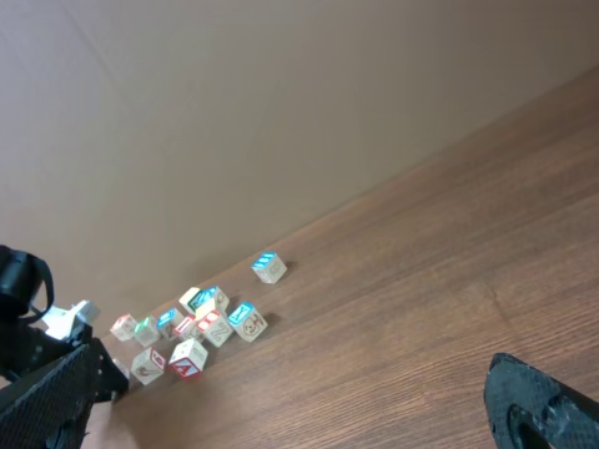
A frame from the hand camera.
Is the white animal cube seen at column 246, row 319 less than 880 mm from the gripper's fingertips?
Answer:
Yes.
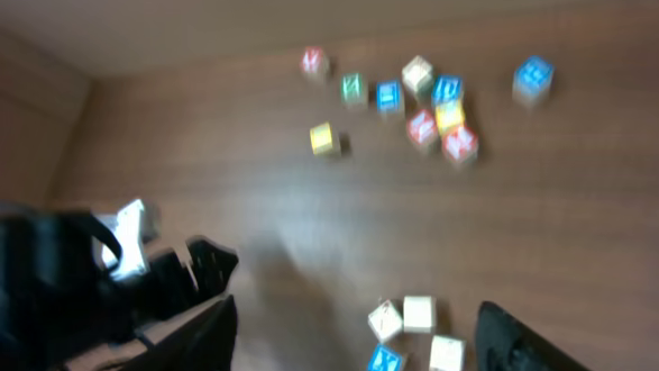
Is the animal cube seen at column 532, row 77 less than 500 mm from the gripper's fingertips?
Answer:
Yes.
